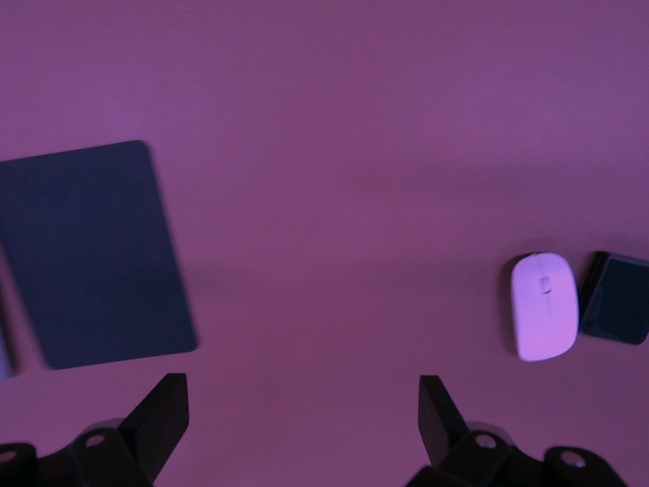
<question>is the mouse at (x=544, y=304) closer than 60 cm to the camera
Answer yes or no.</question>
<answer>yes</answer>
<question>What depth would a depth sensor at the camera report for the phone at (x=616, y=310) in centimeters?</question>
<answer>~38.5 cm</answer>
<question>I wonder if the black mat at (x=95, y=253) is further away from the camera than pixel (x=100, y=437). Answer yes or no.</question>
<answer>yes</answer>
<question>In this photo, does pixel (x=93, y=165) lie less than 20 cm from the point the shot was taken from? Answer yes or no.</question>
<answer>no</answer>
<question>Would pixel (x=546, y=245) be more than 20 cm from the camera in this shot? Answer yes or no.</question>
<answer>yes</answer>
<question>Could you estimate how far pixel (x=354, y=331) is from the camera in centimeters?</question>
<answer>~39.5 cm</answer>
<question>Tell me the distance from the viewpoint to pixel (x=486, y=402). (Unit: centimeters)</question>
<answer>~42.0 cm</answer>
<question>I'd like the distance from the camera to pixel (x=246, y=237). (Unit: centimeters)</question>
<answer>~36.8 cm</answer>
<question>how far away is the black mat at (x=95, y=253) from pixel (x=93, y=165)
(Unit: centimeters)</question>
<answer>~8.1 cm</answer>
